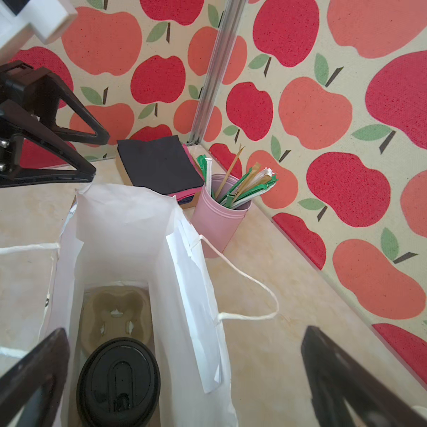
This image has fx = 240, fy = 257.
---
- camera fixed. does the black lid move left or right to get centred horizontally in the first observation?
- right
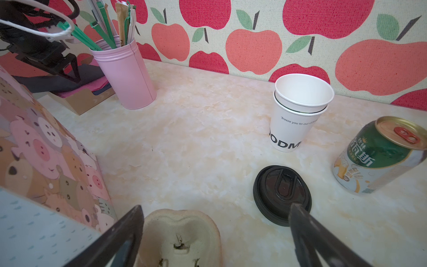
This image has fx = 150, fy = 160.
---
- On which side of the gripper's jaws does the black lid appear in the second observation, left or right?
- right
